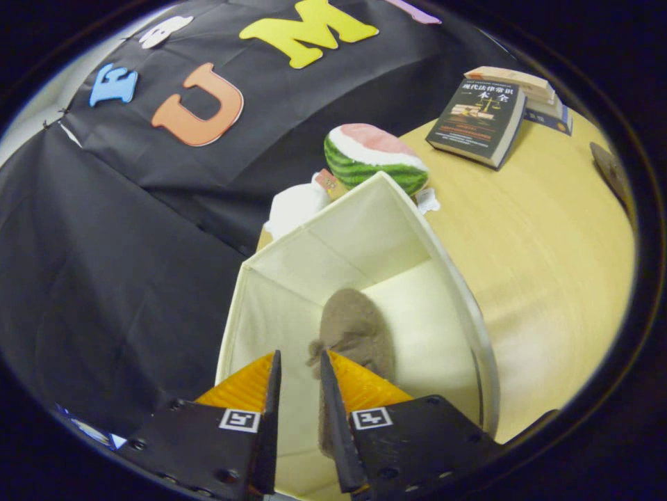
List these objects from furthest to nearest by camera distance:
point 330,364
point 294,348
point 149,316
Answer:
point 149,316 → point 294,348 → point 330,364

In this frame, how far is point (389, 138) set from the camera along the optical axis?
338 millimetres

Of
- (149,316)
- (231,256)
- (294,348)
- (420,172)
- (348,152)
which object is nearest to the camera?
(294,348)

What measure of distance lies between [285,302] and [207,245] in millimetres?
720

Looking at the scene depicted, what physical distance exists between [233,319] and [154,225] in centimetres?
77.0

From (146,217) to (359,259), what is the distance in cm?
84.4

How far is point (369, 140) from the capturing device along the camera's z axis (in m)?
0.334

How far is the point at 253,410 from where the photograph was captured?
0.218ft

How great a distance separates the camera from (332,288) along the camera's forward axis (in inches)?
11.45

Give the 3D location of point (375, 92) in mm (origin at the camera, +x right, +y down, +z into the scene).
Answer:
(152, -557, 509)

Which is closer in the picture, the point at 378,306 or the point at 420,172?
the point at 378,306

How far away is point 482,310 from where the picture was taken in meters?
0.196

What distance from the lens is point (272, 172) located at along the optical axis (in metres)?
0.706

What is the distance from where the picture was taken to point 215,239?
2.760 feet

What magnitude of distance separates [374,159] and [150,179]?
2.895 feet

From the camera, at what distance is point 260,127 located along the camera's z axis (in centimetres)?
58.3

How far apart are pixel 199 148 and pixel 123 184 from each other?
388 mm

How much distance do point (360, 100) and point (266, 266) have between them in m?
0.643

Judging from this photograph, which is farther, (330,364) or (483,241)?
(483,241)

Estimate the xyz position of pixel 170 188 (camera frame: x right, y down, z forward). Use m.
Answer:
(-0.636, -0.289, 0.682)

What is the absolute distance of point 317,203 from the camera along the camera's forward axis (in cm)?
41.4

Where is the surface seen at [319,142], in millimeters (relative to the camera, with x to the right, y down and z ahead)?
(-33, -396, 638)

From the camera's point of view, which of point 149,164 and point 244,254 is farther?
point 244,254
